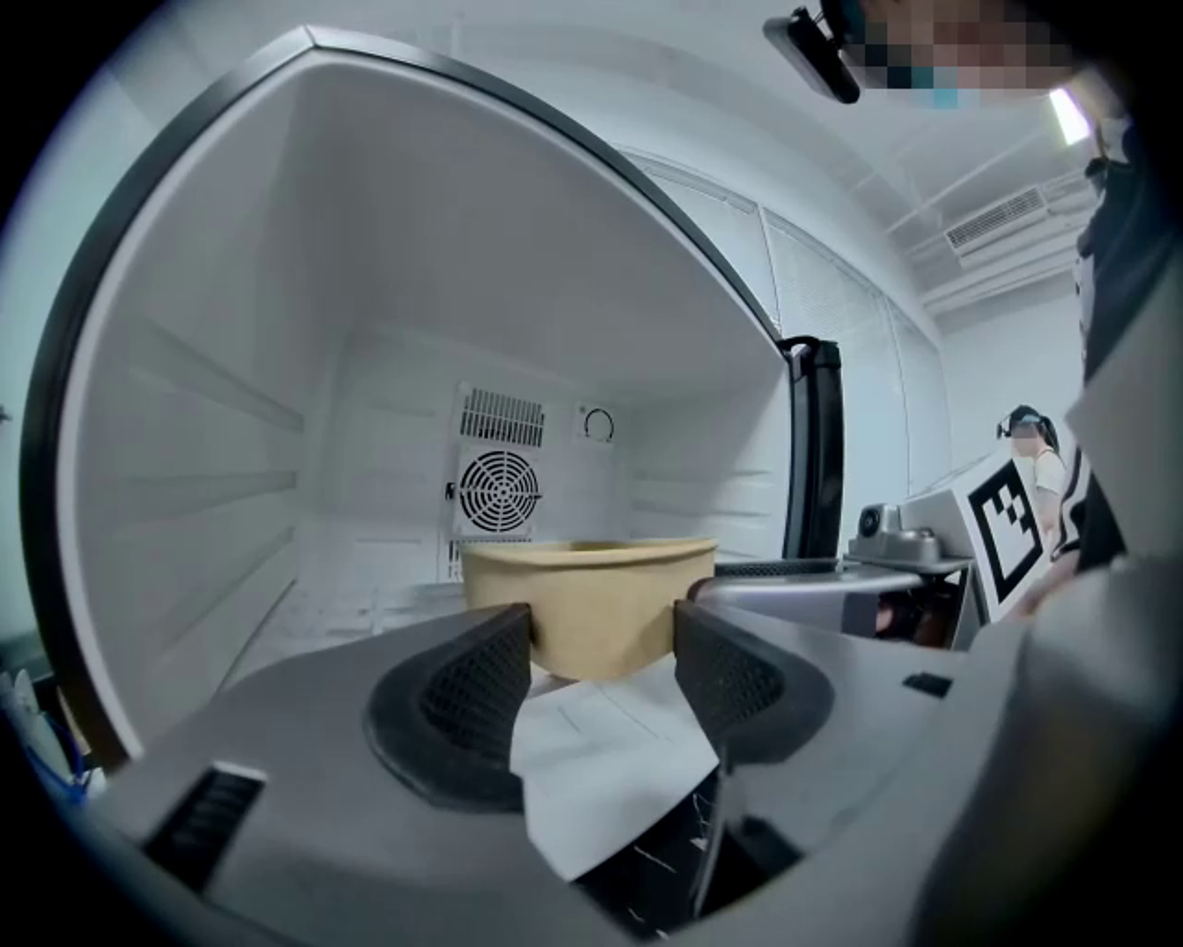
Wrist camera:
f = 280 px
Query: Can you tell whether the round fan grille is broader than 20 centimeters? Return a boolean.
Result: false
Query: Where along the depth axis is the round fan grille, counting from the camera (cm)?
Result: 26.4 centimeters
